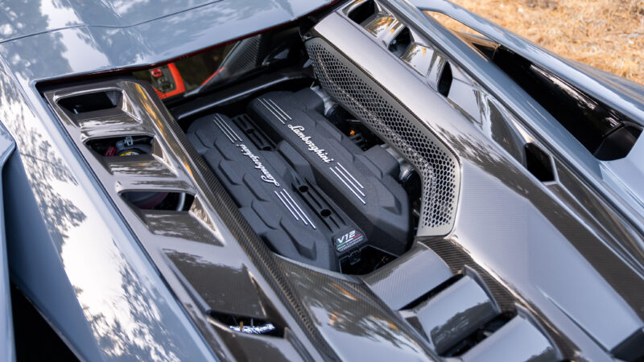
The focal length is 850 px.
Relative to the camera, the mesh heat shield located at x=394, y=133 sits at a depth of 2.55 m.
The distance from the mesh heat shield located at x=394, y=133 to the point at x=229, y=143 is 0.51 m.
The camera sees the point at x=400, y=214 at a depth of 2.40 m.
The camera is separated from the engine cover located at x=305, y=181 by 2.55 m.
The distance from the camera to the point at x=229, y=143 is 2.61 m.
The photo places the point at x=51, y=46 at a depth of 2.39 m.
